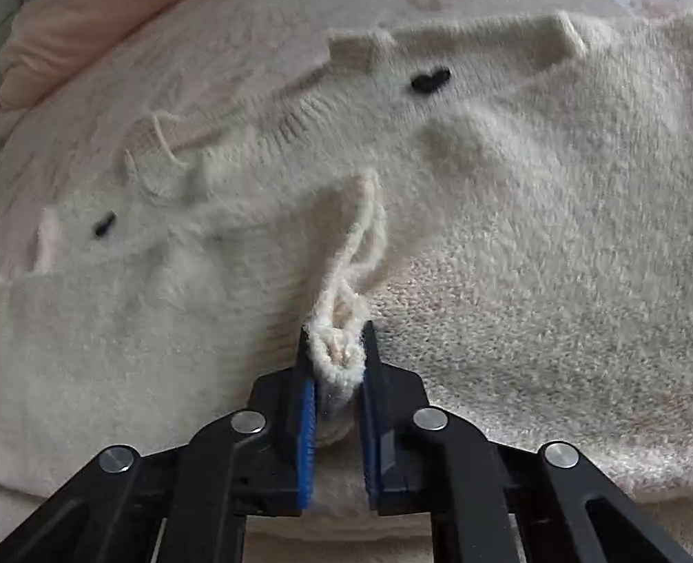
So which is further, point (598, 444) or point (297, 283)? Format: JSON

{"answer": "point (297, 283)"}

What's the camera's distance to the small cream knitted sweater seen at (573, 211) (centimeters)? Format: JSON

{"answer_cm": 14.3}

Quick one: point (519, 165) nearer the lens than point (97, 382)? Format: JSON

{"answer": true}

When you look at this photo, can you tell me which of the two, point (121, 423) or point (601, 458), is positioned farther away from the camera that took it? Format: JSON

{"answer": "point (121, 423)"}

